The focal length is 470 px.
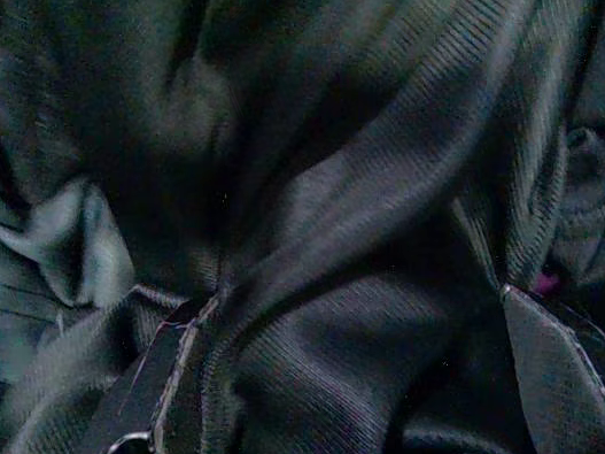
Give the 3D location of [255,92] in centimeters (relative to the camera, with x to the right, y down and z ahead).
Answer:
(-0.9, -2.6, 9.2)

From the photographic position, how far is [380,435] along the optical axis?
7.9 centimetres

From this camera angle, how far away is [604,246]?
10.3 centimetres

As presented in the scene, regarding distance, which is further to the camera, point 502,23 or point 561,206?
point 561,206

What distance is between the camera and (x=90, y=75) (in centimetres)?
8.2

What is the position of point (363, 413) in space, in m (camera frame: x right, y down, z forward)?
(0.011, 0.033, 0.080)

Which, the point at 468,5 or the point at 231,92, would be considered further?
the point at 231,92

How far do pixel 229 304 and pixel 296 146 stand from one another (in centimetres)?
3.3

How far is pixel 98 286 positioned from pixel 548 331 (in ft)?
0.31

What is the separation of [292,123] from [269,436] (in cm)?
5.9

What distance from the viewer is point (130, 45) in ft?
0.25

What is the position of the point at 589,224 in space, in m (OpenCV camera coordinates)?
(0.063, 0.000, 0.100)

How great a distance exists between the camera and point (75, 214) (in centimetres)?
10.5

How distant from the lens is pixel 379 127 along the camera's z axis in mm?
80

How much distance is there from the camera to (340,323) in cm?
8.7

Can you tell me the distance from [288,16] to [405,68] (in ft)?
0.07

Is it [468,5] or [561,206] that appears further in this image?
[561,206]

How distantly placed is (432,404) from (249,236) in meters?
0.05

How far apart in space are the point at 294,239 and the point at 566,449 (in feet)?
0.19

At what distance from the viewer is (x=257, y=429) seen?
87mm

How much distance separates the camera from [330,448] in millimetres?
79
